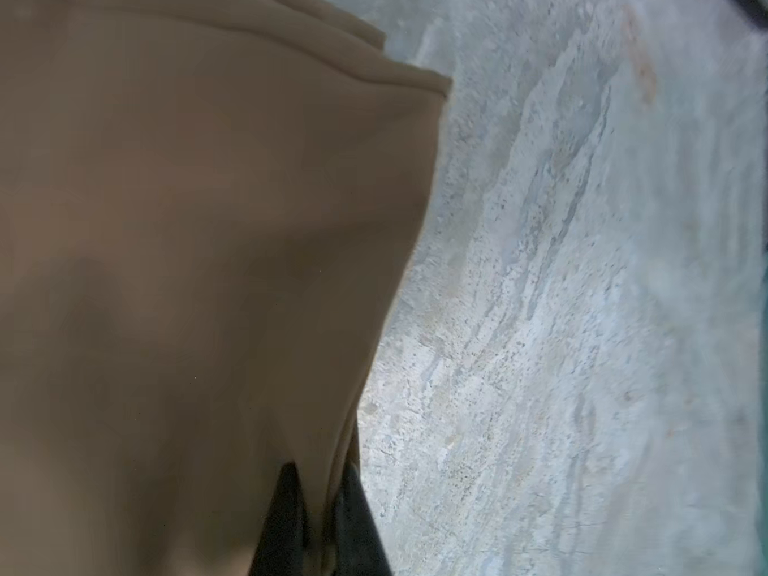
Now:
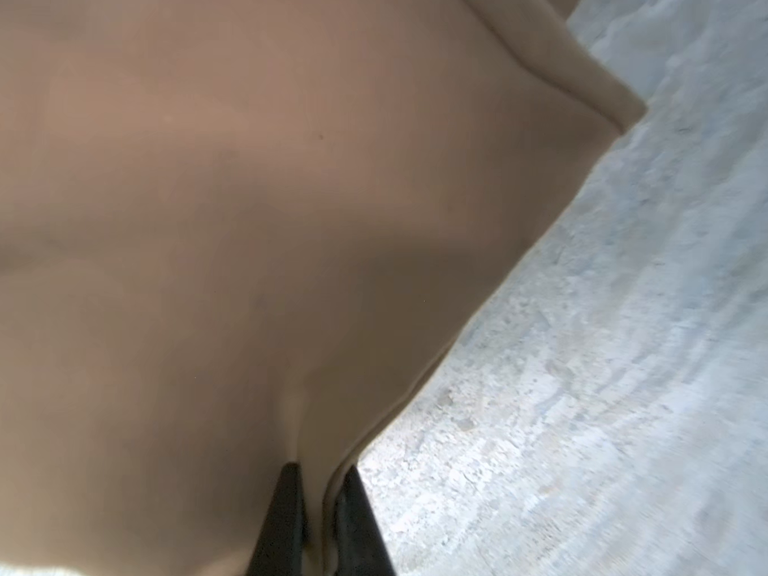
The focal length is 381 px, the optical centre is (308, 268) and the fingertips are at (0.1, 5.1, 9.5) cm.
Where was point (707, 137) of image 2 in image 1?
[483, 138]
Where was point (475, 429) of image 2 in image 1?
[379, 409]
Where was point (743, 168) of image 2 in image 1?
[515, 153]
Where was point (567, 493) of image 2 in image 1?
[468, 436]
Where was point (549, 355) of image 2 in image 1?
[419, 331]
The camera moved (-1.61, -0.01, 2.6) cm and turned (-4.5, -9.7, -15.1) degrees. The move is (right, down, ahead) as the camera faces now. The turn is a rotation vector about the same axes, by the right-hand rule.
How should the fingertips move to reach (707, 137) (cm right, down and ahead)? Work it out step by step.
Match in image 1: (483, 138)
Lens distortion: small
With the camera's turn undone = (483, 138) rotated by (4.5, 9.7, 15.1) degrees = (612, 154)
Shift in x = 612 - 707 = -95 px
Pixels from centre = 612 - 308 = 304 px
Depth = (focal length × move right - pixels from centre × move ahead) / shift = (381 × (-1.61) - 304 × 2.6) / (-95) = (-613.41 - 790.4) / (-95) = -1403.81 / (-95) = 14.8 cm
Right of the camera ≈ 15.6 cm
Down from the camera ≈ -4.7 cm
From the fingertips = (right, down, depth) - fingertips = (15.6, -4.7, 14.8) - (0.1, 5.1, 9.5) = (15.5, -9.8, 5.3) cm
If I closed now, would that point be between the fingertips? no
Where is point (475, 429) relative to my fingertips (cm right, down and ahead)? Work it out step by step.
Match in image 1: (379, 409)
Lens distortion: small
With the camera's turn undone = (379, 409) rotated by (4.5, 9.7, 15.1) degrees = (408, 403)
Shift in x = 408 - 475 = -67 px
Pixels from centre = 408 - 308 = 100 px
Depth = (focal length × move right - pixels from centre × move ahead) / shift = (381 × (-1.61) - 100 × 2.6) / (-67) = (-613.41 - 260) / (-67) = -873.41 / (-67) = 13.0 cm
Right of the camera ≈ 5.7 cm
Down from the camera ≈ 5.1 cm
From the fingertips = (right, down, depth) - fingertips = (5.7, 5.1, 13.0) - (0.1, 5.1, 9.5) = (5.6, 0.0, 3.5) cm
If I closed now, would that point be between the fingertips? no
